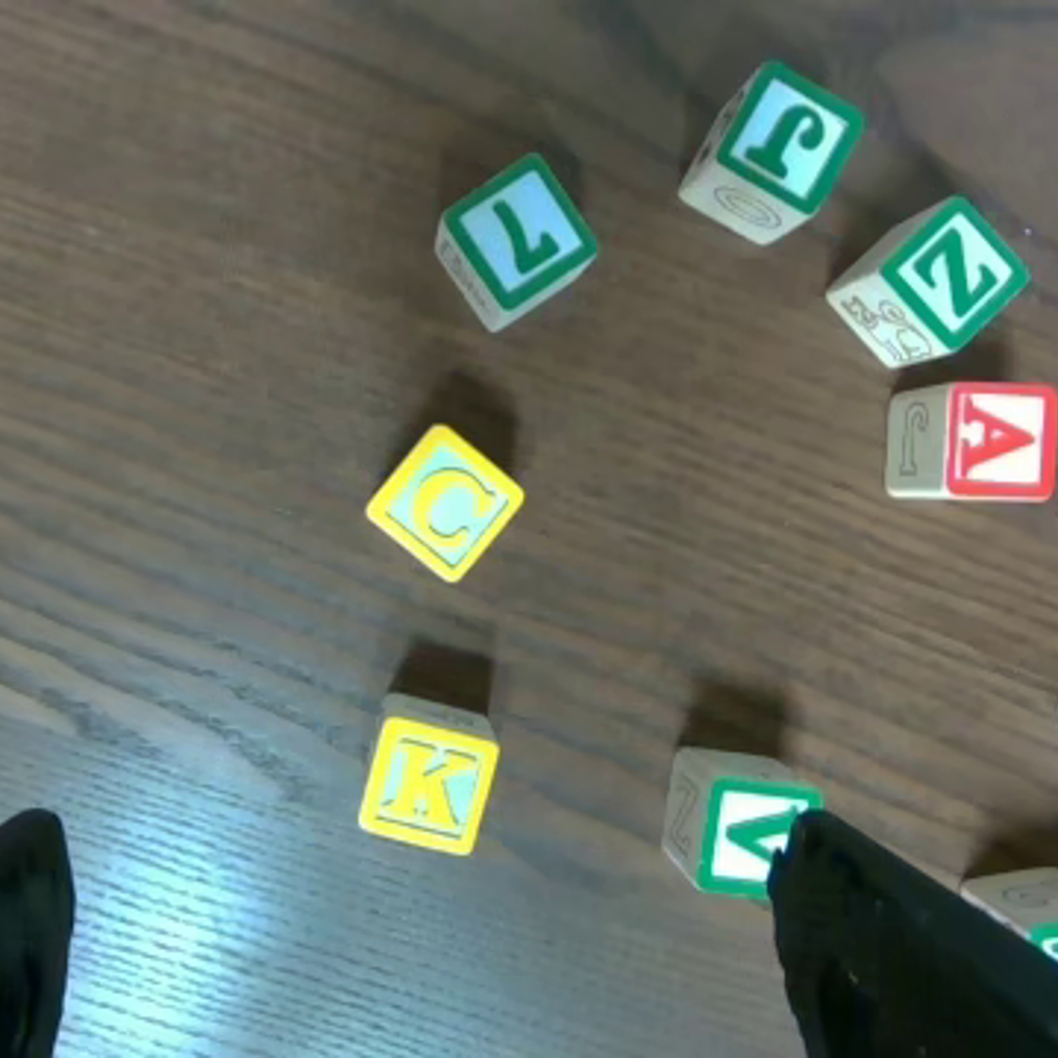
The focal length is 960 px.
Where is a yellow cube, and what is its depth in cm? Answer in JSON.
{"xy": [445, 504], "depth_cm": 24.0}
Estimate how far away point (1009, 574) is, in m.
0.28
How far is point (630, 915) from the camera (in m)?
0.28
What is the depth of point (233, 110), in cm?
26.6
